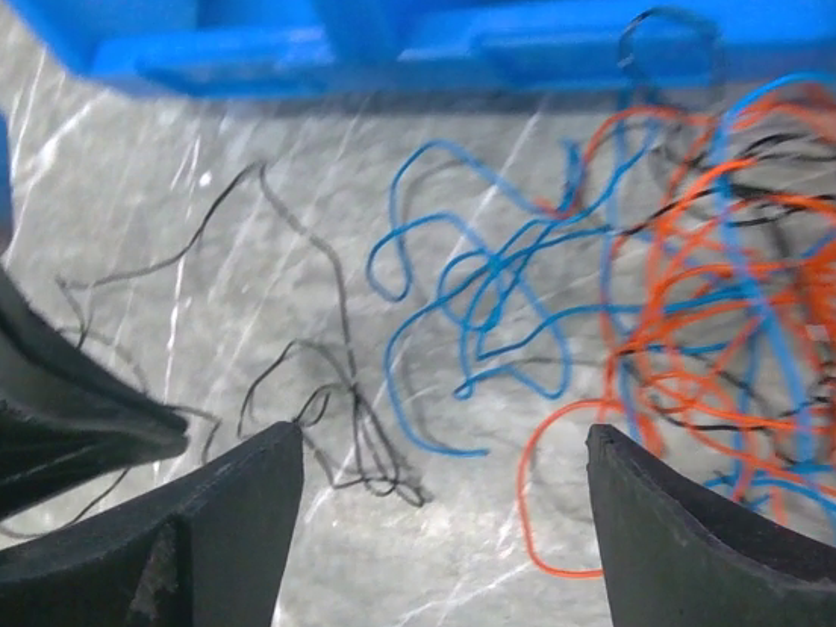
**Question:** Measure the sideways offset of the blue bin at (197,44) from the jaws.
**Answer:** For the blue bin: 9.9 cm to the left.

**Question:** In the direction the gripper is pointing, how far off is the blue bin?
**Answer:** The blue bin is 17.3 cm ahead.

